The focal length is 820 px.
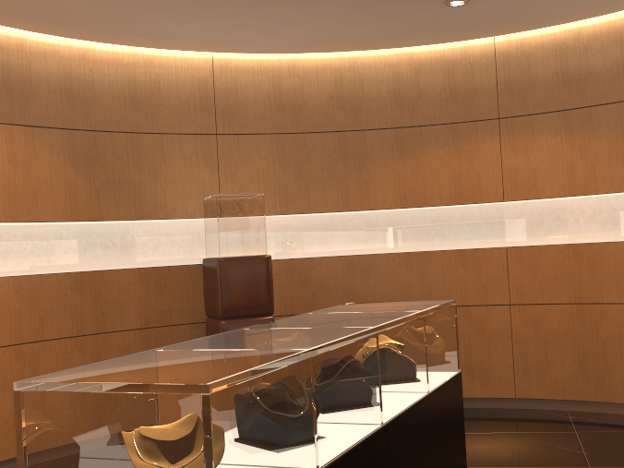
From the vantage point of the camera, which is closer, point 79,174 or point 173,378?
point 173,378

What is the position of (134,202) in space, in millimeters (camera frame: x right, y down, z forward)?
(-1503, -266, 6983)

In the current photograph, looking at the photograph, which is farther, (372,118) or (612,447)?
(372,118)

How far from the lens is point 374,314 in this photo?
3656mm

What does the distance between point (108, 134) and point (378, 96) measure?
2.44 meters

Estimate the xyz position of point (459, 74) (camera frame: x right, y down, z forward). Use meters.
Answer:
(1.34, -1.45, 7.40)

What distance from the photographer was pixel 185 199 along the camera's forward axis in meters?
7.22

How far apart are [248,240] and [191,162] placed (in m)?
1.11

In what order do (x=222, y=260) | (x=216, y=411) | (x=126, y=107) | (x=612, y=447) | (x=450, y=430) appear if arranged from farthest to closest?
(x=126, y=107)
(x=222, y=260)
(x=612, y=447)
(x=450, y=430)
(x=216, y=411)

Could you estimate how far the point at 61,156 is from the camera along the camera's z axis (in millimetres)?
6591

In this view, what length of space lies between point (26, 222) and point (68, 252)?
426mm

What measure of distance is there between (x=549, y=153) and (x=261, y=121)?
2580 mm

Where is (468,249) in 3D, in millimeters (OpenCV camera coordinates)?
(1417, 142, 7372)

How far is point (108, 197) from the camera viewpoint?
6851 mm

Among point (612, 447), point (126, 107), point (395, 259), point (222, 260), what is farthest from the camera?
point (395, 259)

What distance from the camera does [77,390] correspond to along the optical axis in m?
2.12

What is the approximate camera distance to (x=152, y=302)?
7.03 m

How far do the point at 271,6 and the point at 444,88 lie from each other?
6.98ft

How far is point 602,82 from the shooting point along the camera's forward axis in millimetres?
6768

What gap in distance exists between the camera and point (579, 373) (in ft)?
22.8

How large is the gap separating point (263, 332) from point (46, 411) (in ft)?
3.58

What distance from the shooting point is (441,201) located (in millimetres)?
7443
